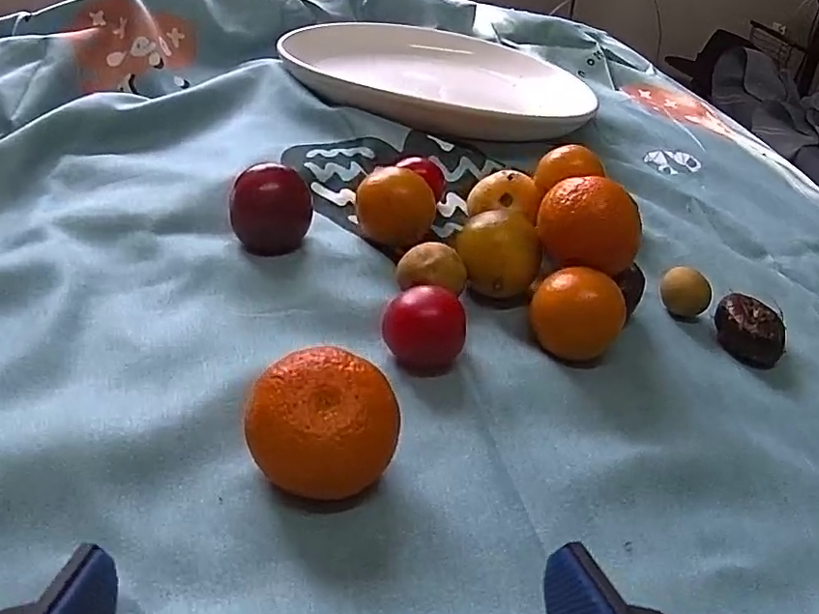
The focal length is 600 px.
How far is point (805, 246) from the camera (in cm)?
32.4
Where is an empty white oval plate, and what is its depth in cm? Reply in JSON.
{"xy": [436, 80], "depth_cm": 45.1}
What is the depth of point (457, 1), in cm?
54.5
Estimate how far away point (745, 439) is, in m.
0.20
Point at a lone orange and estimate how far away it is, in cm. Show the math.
Location: (322, 422)
Opposite edges: (243, 423), (401, 423)
Apparent size = 401 - 243 = 158 px
Real size ~ 4.5 cm
Depth = focal length * real size / apparent size = 600 * 4.5 / 158 = 17.1 cm
